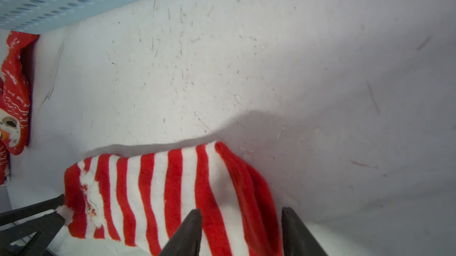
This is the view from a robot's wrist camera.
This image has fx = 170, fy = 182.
Operator: Need to know: does aligning with the blue perforated basket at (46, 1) require a leftward move of the jaws? (Y/N)
Robot: Y
Operator: if the hand moves 10 cm straight ahead, does it still fall short of the fabric at (130, 198)
(Y/N)
Robot: N
Operator: in gripper frame, up/down to the blue perforated basket, in cm?
Robot: up: 10.6 cm
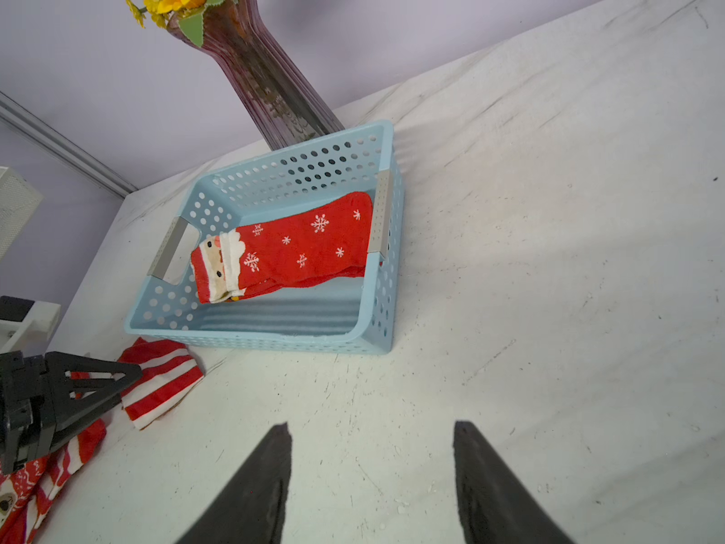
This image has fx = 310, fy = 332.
Operator: Need to know: does aligning with the blue basket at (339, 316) require a leftward move of the jaws? (Y/N)
Robot: Y
Operator: if the hand moves 60 cm straight ahead, does it still fall short of the fabric at (308, 248)
(Y/N)
Robot: N
